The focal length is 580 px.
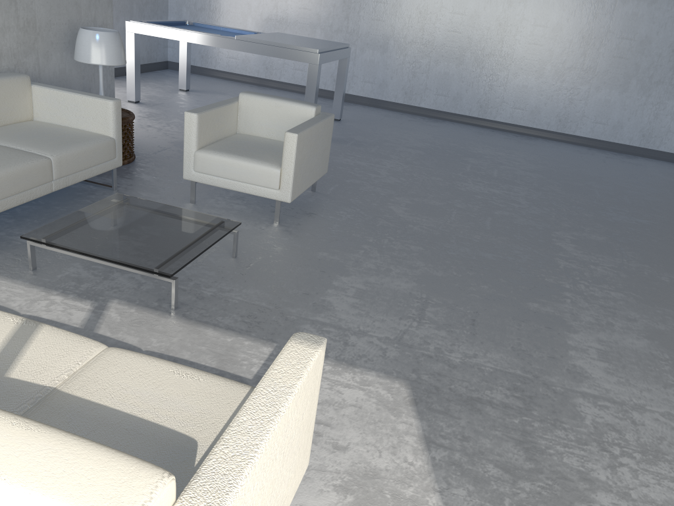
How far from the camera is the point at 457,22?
287 inches

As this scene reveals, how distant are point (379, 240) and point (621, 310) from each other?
4.74ft

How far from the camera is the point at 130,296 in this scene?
8.81ft

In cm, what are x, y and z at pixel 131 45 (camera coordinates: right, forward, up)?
(-213, 603, 215)

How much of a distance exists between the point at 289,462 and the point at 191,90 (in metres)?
6.69

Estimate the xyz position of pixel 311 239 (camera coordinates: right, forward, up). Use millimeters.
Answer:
(-159, 3562, 82)

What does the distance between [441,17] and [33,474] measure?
7435 millimetres

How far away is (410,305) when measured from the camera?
2965 millimetres

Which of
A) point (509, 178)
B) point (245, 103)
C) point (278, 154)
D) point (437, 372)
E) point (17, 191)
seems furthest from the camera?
point (509, 178)

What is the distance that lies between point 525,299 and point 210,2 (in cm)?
672

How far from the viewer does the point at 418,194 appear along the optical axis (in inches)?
184

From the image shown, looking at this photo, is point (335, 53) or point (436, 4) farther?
point (436, 4)

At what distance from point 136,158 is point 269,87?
409 centimetres

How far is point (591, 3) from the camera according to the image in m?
6.83

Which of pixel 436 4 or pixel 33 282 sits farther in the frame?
pixel 436 4

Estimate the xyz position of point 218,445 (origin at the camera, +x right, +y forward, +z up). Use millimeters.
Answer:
(-227, 1114, -366)

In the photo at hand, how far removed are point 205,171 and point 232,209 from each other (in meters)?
0.31

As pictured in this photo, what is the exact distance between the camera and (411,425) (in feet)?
7.00

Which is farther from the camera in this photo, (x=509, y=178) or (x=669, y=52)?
(x=669, y=52)

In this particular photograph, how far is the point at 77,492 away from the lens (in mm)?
900

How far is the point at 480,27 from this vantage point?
725 cm

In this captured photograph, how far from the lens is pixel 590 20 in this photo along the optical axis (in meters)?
6.90

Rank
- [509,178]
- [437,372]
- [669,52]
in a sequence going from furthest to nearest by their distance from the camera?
[669,52]
[509,178]
[437,372]
